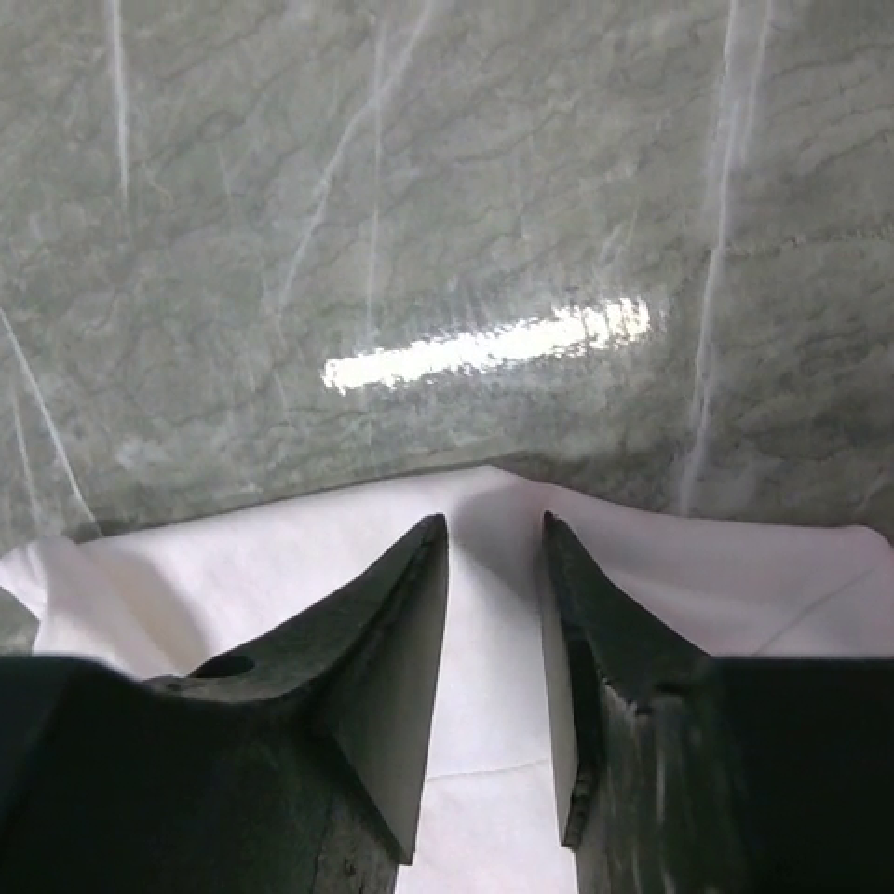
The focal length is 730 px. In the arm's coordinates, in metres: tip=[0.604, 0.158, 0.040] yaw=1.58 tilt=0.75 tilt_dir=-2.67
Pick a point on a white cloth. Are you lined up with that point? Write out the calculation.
White cloth: pixel (149, 604)
Spot straight below the gripper: (514, 517)
Error right in the picture: about -0.105 m
Error up in the picture: about -0.036 m
Picture right, in the arm's axes = (cos(yaw), sin(yaw)) = (cos(1.58), sin(1.58)) = (-0.009, 1.000)
Picture up, in the arm's axes = (-sin(yaw), cos(yaw)) = (-1.000, -0.009)
Move = error right * picture right + error up * picture up = -0.105 * (-0.009, 1.000) + (-0.036) * (-1.000, -0.009) = (0.037, -0.105) m
Target = tip + move = (0.604, 0.158) + (0.037, -0.105) = (0.641, 0.053) m
Distance to move = sqrt(0.037^2 + (-0.105)^2) = 0.111 m
Lined up (within 0.02 m)? 0.111 >= 0.02, so no
